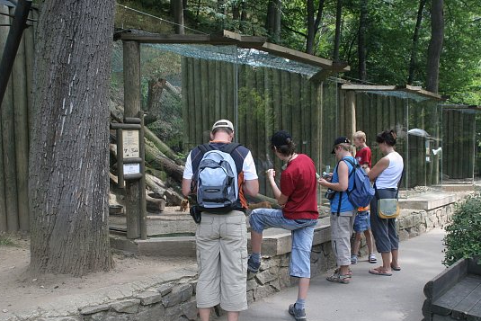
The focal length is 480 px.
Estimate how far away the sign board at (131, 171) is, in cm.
535.5
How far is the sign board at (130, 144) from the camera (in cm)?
533.6
